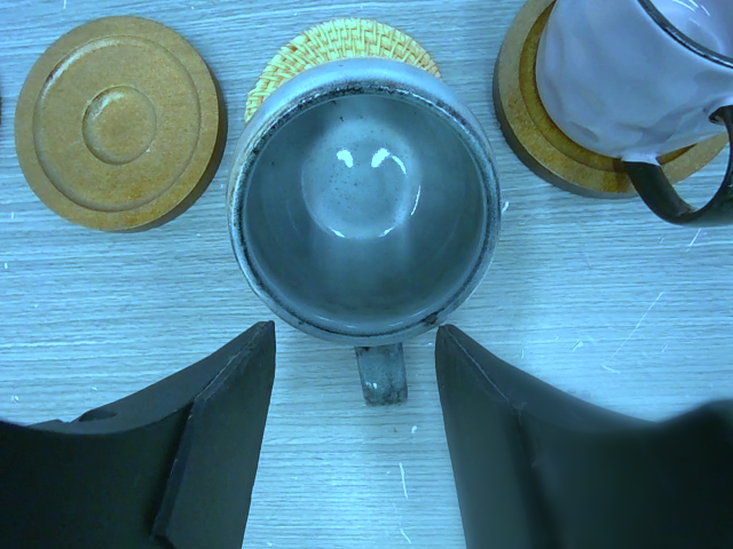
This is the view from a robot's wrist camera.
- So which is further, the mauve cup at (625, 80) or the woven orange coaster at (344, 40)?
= woven orange coaster
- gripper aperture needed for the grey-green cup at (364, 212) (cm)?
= 8.4
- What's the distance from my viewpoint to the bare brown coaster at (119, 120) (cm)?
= 23.1
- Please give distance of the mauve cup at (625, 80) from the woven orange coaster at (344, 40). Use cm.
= 13.1
